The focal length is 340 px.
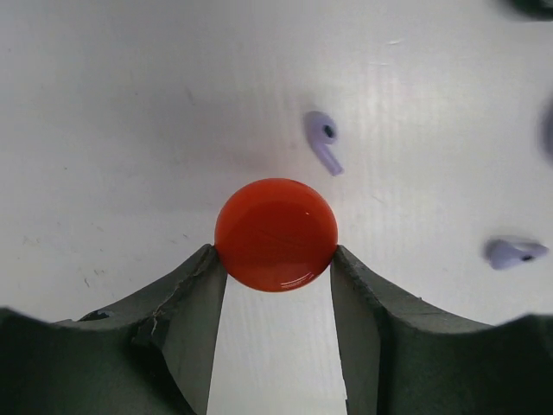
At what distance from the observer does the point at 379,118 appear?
16.6 centimetres

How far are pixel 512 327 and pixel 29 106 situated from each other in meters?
0.203

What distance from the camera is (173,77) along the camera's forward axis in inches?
6.22

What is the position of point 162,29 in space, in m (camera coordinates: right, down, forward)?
(-0.051, -0.081, 0.150)

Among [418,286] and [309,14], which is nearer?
[309,14]

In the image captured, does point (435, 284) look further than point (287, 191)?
Yes

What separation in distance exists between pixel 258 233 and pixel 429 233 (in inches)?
4.48

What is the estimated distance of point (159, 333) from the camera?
0.224ft

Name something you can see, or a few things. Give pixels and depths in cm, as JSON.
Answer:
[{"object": "purple earbud", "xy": [321, 138], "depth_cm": 15.9}, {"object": "white table", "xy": [130, 104], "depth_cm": 16.3}, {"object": "round red case", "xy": [276, 233], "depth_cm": 12.6}]

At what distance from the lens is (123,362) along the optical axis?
0.054 m

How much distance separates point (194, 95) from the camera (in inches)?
6.35

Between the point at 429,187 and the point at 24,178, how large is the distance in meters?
0.214

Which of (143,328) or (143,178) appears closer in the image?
(143,328)

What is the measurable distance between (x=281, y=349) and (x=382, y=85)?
0.561 feet

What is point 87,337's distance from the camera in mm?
45

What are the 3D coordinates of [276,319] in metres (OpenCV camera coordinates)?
(0.000, 0.068, 0.214)

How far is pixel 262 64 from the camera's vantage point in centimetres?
15.6

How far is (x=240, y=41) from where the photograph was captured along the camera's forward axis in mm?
152
